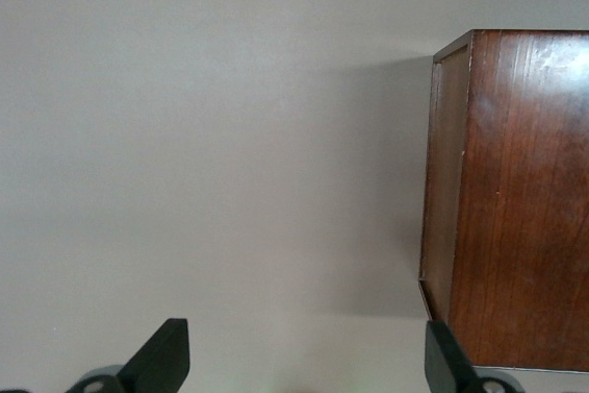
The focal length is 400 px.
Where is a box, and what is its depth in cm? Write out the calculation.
Pixel: (546, 195)
Edges: (540, 31), (540, 368)
Size in pixels = 368 − 31 = 337 px
True size ≈ 33.9 cm
Distance from the camera = focal length × true size ÷ size in pixels = 400 × 33.9 ÷ 337 = 40.2 cm
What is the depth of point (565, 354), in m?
0.419
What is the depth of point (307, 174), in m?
0.619
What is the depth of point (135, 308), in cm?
68.9
